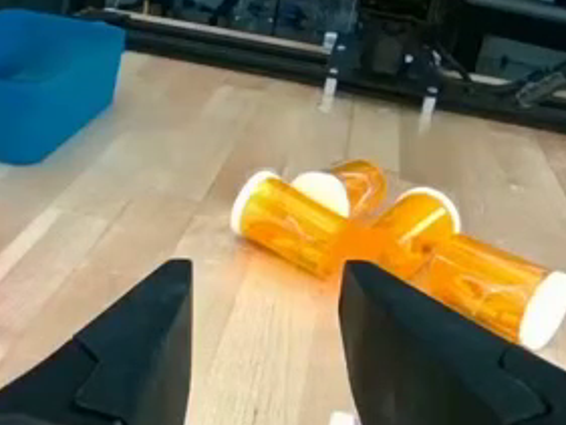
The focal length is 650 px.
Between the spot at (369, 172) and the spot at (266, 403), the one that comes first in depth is the spot at (266, 403).
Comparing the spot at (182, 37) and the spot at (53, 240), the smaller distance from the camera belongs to the spot at (53, 240).
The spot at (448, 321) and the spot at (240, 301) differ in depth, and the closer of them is the spot at (448, 321).
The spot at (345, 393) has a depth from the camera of thirty-four centimetres.
